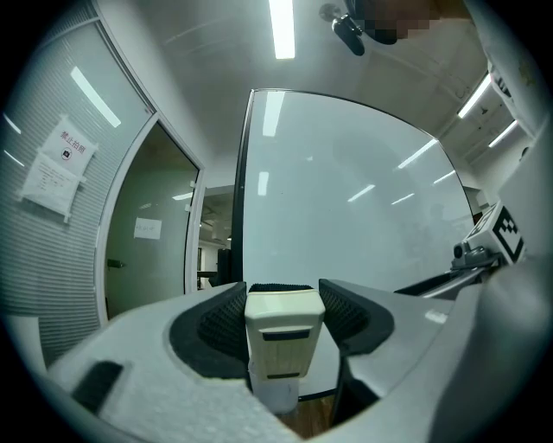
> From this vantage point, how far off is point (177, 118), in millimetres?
1006 millimetres
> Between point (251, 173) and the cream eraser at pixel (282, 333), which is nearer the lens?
The cream eraser at pixel (282, 333)
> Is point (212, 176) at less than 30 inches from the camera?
No
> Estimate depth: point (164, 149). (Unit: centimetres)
99.9 centimetres
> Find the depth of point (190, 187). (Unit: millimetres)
1416 millimetres
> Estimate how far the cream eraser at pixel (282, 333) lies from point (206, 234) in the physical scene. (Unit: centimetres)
358.6 centimetres
